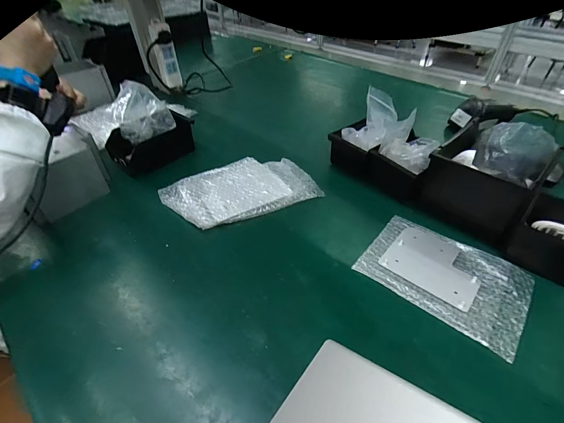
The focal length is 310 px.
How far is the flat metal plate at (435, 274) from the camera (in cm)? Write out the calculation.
Edge pixels: (392, 242), (478, 291)
True size ≈ 15.3 cm
Apparent size = √((478 − 392)² + (291 − 242)²) = 99 px
Depth = focal length × true size ÷ apparent size = 310 × 15.3 ÷ 99 = 47.9 cm
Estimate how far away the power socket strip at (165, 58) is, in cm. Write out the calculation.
Edge pixels: (156, 20), (173, 88)
True size ≈ 21.3 cm
Apparent size = √((173 − 156)² + (88 − 20)²) = 70 px
Depth = focal length × true size ÷ apparent size = 310 × 21.3 ÷ 70 = 94.3 cm
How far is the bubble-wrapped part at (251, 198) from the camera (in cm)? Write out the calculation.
Edge pixels: (172, 210), (303, 170)
True size ≈ 27.9 cm
Apparent size = √((303 − 172)² + (210 − 170)²) = 137 px
Depth = focal length × true size ÷ apparent size = 310 × 27.9 ÷ 137 = 63.1 cm
